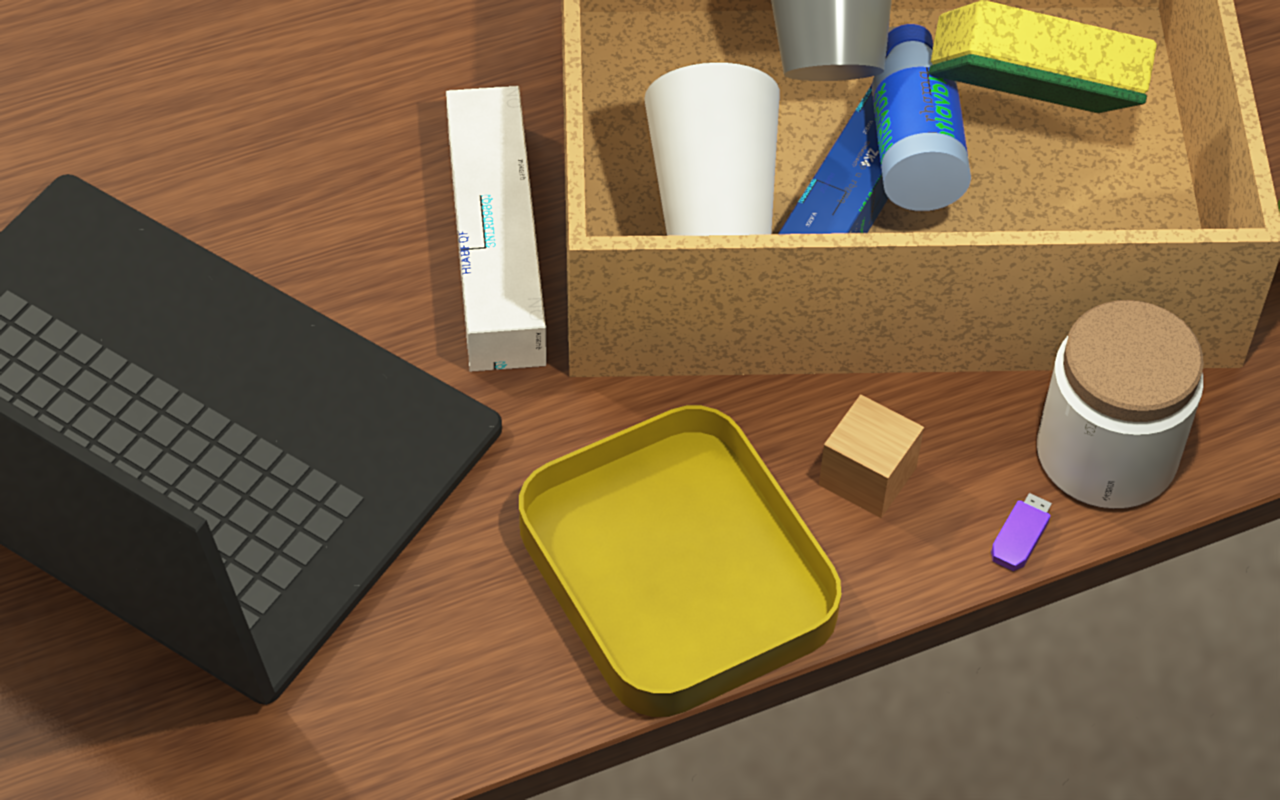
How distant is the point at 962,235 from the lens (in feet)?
5.000

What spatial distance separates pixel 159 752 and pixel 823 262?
45.2 centimetres

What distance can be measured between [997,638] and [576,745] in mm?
883

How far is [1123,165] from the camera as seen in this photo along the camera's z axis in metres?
1.710

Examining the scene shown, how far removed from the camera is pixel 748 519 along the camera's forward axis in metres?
1.551

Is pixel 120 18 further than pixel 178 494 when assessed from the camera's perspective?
Yes

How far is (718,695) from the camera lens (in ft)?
4.878

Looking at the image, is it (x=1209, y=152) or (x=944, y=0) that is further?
(x=944, y=0)

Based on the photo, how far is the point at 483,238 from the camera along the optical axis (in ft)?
5.314

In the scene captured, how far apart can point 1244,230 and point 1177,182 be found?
177mm

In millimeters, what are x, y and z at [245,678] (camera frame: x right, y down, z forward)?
(-210, 148, 1451)

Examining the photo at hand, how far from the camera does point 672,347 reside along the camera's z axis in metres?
1.589

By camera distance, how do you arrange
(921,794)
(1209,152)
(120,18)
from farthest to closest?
(921,794) > (120,18) > (1209,152)

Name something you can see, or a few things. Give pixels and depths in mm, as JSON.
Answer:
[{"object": "block", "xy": [870, 456], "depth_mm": 1532}, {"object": "tray", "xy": [678, 560], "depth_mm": 1534}]

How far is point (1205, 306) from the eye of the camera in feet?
5.163

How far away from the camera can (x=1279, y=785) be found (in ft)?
7.256

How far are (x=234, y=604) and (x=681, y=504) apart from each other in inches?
11.68

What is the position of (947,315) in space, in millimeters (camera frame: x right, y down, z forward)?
(177, -49, 1573)
